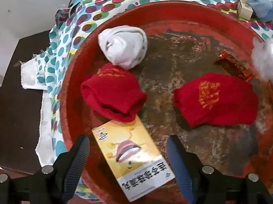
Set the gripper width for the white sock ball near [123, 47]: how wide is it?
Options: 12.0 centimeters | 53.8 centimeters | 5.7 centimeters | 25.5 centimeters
5.7 centimeters
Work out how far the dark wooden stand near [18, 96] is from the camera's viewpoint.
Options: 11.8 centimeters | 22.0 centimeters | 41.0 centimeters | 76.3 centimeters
41.0 centimeters
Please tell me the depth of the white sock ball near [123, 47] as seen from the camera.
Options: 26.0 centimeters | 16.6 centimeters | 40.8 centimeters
16.6 centimeters
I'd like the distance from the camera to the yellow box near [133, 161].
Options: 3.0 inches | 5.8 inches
5.8 inches
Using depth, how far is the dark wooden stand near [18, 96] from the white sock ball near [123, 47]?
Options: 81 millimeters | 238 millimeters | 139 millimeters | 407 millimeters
407 millimeters
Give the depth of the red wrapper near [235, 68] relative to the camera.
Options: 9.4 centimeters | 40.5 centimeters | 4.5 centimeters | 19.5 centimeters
19.5 centimeters
